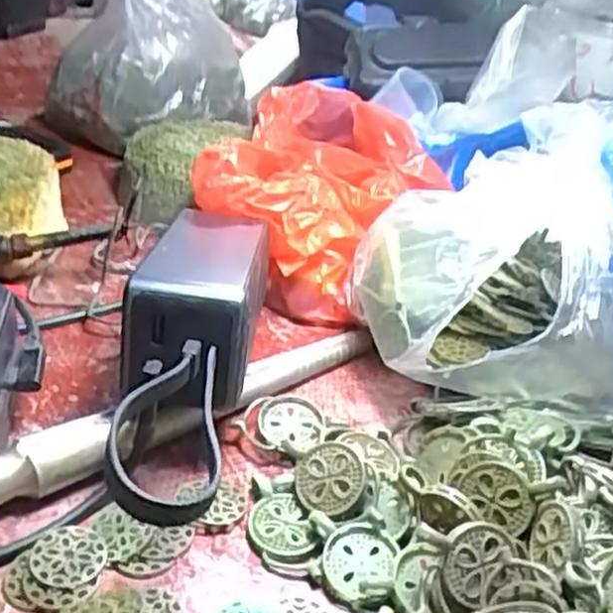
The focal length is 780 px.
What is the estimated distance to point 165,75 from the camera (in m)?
0.53

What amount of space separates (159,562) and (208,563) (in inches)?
0.72

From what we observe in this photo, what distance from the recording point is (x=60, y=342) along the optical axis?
387 millimetres

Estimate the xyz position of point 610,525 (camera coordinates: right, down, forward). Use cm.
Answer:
(11.4, 8.2, 29.1)

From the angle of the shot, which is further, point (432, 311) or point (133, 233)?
point (133, 233)

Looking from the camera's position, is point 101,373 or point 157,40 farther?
point 157,40

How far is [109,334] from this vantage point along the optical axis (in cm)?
39.8

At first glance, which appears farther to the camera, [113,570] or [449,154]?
[449,154]

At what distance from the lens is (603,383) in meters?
0.35

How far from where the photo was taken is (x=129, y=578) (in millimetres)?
277

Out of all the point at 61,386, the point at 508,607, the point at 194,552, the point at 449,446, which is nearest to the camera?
the point at 508,607

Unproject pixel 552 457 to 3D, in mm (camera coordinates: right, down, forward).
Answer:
(103, 63, 325)

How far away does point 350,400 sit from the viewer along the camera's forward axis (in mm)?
377

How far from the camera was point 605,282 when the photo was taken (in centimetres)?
32.8

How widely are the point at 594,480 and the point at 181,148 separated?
323 millimetres

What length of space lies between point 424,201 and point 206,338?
0.15 metres

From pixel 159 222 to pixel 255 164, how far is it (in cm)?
9.2

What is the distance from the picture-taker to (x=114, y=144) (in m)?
0.55

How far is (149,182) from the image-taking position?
477 mm

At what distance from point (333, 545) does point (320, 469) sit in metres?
0.03

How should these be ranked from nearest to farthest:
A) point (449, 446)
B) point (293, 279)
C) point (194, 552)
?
point (194, 552), point (449, 446), point (293, 279)

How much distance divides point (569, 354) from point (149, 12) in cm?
36.1

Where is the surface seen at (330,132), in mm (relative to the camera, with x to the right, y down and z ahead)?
(16, -117, 524)
